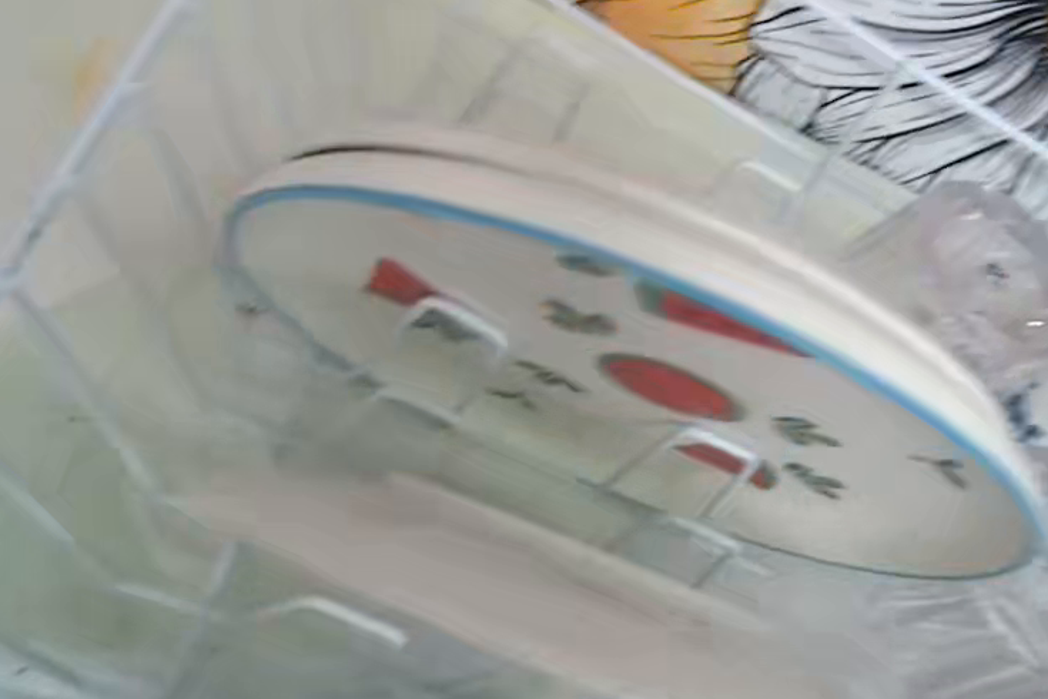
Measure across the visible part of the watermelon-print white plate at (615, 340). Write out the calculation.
Real size: about 17.6 cm
Opposite edges: (252, 189), (1038, 503)
Size in the image = sqrt((1038 - 252)^2 + (503 - 189)^2) = 846 px
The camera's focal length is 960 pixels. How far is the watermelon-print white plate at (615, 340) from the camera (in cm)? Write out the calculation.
Distance = focal length * real size / size in the image = 960 * 17.6 / 846 = 20.0 cm
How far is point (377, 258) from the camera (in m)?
0.219
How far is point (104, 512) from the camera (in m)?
0.277
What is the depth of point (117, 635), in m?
0.267
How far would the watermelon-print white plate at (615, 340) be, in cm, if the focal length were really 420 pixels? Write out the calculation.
Distance = focal length * real size / size in the image = 420 * 17.6 / 846 = 8.7 cm
